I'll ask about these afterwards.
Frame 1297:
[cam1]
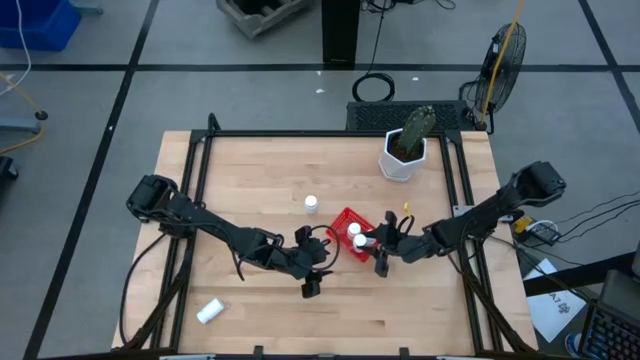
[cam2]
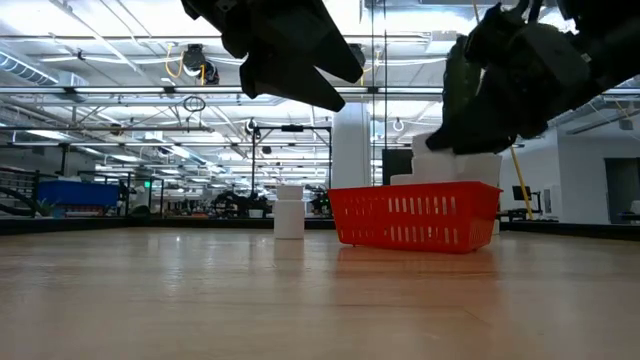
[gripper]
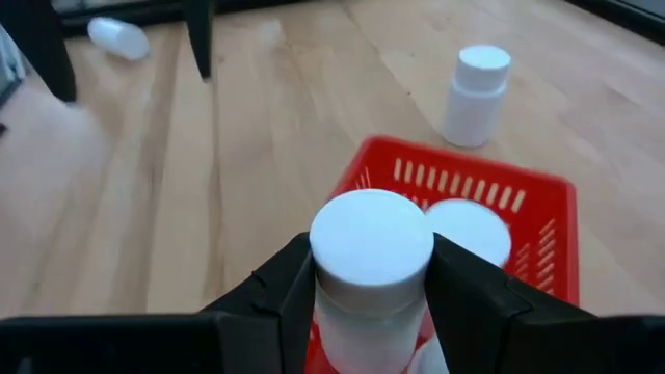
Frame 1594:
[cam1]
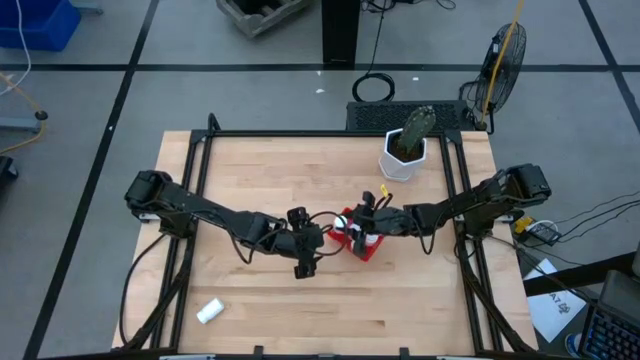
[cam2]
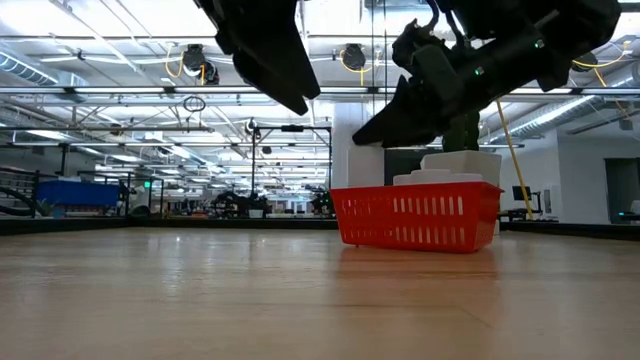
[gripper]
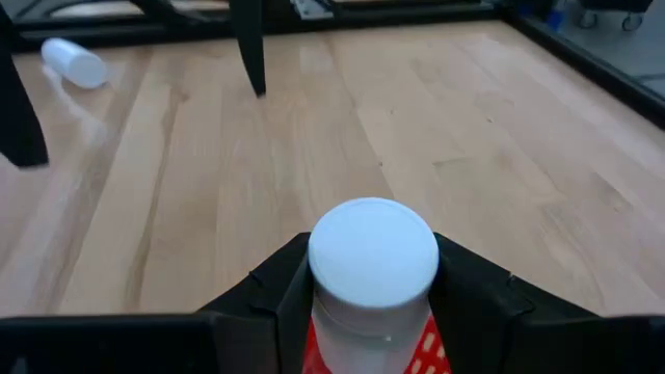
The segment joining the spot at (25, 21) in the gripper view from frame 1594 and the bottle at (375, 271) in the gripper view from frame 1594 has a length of 62.6 cm.
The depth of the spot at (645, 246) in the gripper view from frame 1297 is 20.6 cm.
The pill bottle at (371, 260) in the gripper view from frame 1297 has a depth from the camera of 8.9 cm.
